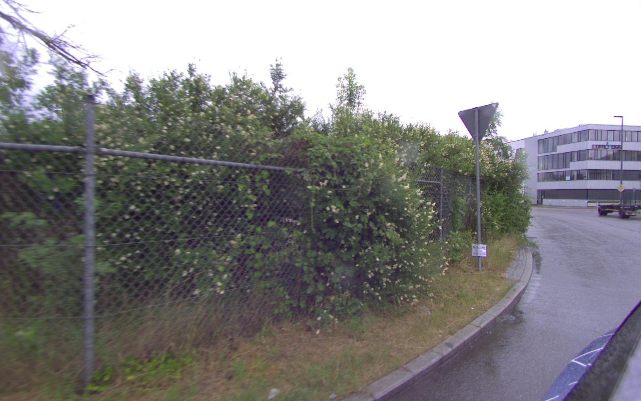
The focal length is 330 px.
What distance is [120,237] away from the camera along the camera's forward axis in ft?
11.1

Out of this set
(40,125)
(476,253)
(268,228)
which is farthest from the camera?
(476,253)

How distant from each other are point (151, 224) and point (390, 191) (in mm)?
2788

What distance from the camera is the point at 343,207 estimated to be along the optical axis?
3865 millimetres

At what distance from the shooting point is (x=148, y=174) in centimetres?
325

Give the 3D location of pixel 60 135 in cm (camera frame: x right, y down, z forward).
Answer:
(-228, -53, 296)

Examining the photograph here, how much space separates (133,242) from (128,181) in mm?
634

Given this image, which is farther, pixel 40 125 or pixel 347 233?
pixel 347 233

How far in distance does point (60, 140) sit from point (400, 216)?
3.81 metres

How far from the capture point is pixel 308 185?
3621 millimetres

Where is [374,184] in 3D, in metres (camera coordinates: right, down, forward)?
(0.69, -0.14, 3.95)

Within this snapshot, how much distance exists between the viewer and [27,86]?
3.33m

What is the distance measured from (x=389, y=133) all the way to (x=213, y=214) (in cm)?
381

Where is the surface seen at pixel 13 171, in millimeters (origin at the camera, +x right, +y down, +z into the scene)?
(-2829, -222, 3099)

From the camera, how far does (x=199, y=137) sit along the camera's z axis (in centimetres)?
371

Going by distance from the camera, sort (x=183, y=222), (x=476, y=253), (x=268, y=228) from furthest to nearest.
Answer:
(x=476, y=253)
(x=268, y=228)
(x=183, y=222)

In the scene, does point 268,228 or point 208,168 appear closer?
point 208,168

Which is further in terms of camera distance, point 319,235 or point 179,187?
point 319,235

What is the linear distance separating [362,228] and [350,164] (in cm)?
77

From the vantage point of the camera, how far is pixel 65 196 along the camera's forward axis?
3.34m

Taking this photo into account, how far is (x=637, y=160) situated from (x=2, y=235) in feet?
279

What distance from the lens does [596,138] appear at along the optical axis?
60.1 m

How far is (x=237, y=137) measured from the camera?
3.47 meters
